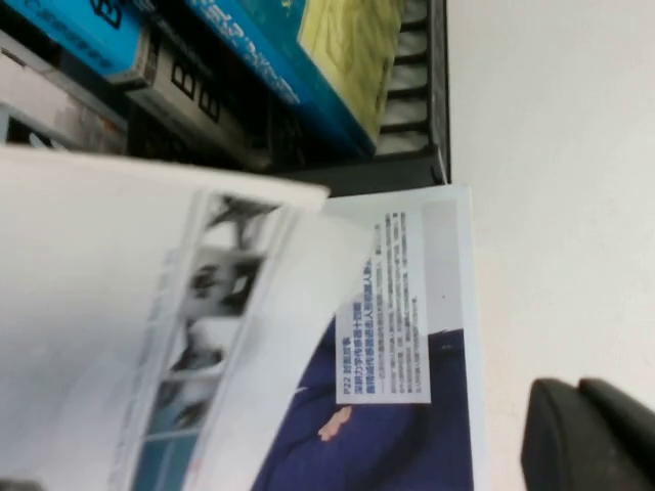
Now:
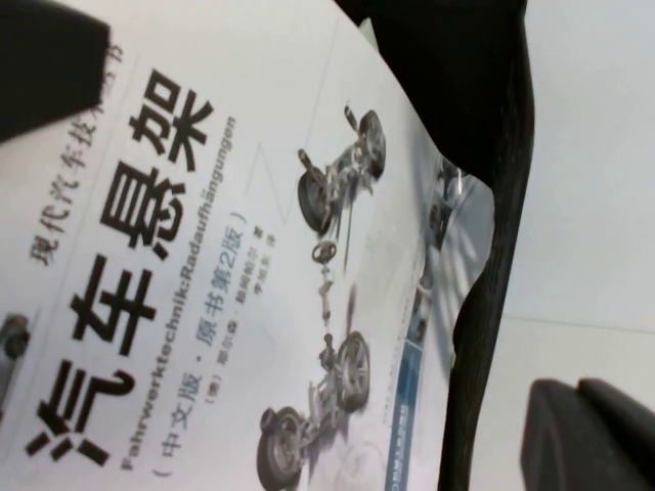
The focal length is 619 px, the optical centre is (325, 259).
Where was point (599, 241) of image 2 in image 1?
out of view
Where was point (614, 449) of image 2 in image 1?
on the gripper
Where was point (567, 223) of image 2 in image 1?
out of view
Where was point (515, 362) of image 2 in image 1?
out of view
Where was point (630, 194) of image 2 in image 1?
out of view
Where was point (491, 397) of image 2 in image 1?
out of view
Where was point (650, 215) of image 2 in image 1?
out of view
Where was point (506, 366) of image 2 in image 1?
out of view
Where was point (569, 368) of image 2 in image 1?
out of view
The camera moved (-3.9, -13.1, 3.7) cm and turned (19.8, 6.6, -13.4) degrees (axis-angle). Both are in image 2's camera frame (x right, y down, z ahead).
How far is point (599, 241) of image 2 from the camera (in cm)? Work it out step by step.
Same point in image 1: out of view, so can't triangulate
Estimated depth ≈ 41.1 cm
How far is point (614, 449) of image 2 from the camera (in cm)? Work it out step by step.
Same point in image 1: it moves with the camera, so can't triangulate
Estimated depth ≈ 8.8 cm
